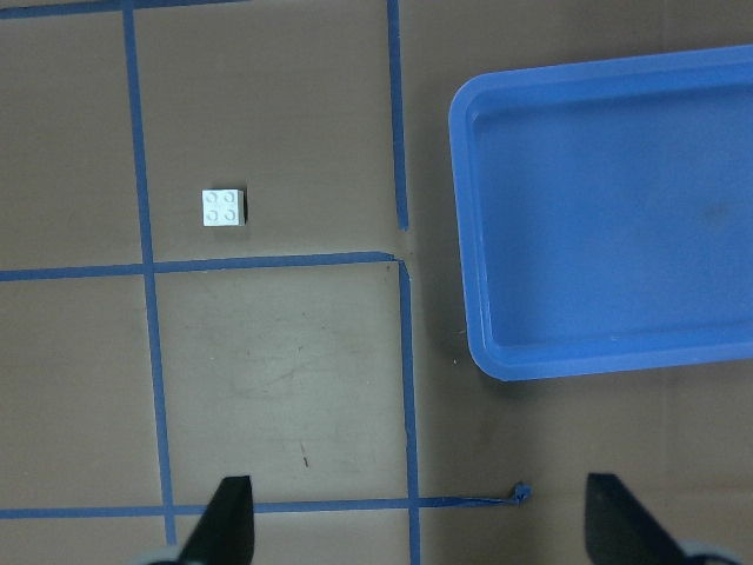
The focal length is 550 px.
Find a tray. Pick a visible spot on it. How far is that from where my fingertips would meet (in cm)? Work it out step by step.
Where the fingertips would meet: at (421, 480), depth ≈ 16.0 cm
Tray: at (605, 171), depth ≈ 49.3 cm
Forward = object depth − fingertip depth = 49.3 − 16.0 = 33.3 cm
Right of the fingertips ≈ 19.1 cm
Down from the fingertips ≈ -16.0 cm
Straight-line distance = √(forward² + right² + down²) = √(33.3² + 19.1² + (-16.0)²) = 41.6 cm
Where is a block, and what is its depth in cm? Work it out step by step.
Location: (224, 206)
Edges: (202, 208), (244, 208)
Apparent size = 244 − 202 = 42 px
Real size ≈ 3.7 cm
Depth = focal length × real size / apparent size = 550 × 3.7 / 42 = 48.5 cm
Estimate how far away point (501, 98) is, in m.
0.474
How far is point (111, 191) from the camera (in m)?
0.511
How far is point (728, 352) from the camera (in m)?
0.474
